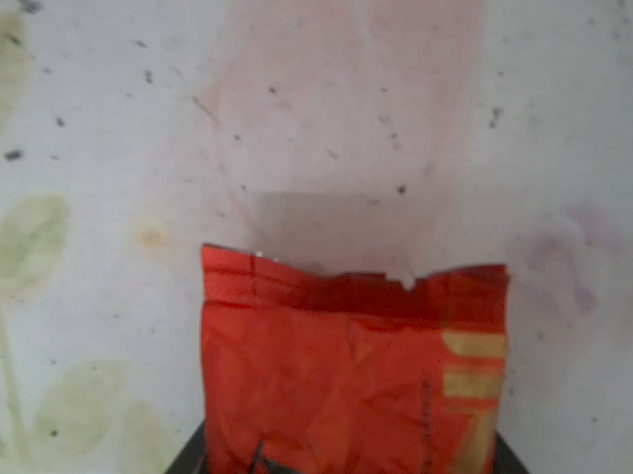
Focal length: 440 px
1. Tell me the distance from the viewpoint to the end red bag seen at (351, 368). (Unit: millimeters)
~71 mm.
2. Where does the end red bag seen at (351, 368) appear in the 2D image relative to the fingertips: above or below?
Above.
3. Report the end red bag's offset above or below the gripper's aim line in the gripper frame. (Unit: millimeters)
Up: 31 mm.
